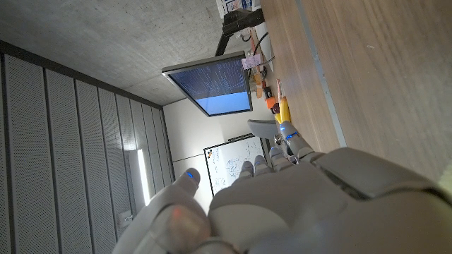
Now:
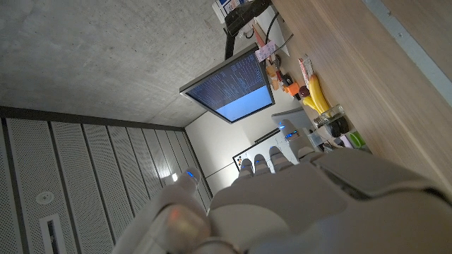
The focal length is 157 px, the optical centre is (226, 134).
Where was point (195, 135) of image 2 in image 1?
[172, 117]
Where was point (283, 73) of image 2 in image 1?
[267, 85]
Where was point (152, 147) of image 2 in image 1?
[122, 116]
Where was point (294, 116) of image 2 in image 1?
[266, 127]
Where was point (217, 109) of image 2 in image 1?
[197, 99]
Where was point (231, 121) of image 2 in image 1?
[209, 115]
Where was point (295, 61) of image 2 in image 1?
[275, 78]
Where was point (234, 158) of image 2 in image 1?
[205, 150]
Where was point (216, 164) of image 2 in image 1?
[186, 151]
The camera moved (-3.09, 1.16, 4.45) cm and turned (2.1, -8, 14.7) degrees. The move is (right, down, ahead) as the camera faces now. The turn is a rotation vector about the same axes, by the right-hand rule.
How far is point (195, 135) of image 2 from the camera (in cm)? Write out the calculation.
Match in image 1: (172, 117)
Lens distortion: small
With the camera's turn undone = (172, 117) rotated by (-2.1, 8, -14.7) degrees = (194, 134)
Shift in x = 194 - 195 = -1 px, too small to triangulate
Depth ≈ 265.2 cm
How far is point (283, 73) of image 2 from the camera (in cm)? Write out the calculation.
Match in image 1: (267, 85)
Lens distortion: small, but non-square pixels can throw off triangulation
Depth ≈ 117.3 cm
